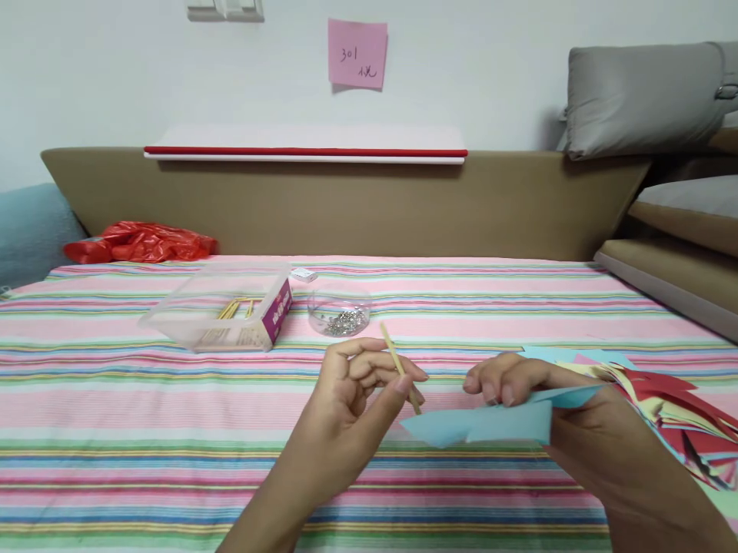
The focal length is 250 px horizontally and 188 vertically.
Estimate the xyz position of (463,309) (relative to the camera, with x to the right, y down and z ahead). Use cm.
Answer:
(19.5, 9.0, 50.2)

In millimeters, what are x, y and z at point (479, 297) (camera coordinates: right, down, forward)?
(245, 62, 542)

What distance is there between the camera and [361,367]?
192 mm

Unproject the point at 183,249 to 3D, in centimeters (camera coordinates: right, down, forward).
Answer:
(-53.2, -10.2, 71.0)

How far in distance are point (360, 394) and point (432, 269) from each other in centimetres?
50.7

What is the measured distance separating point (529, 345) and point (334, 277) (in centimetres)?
43.6

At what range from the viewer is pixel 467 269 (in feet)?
2.14

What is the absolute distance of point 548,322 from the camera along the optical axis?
46.6 centimetres

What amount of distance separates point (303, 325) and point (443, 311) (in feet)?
0.92

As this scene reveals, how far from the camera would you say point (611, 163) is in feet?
1.97

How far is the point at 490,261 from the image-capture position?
69.0 cm

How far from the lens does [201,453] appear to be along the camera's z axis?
0.27 m

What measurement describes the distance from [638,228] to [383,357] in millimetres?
954

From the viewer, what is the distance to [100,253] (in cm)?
70.0

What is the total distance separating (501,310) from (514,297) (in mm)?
76

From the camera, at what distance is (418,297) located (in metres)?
0.54

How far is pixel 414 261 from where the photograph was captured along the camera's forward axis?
677 millimetres
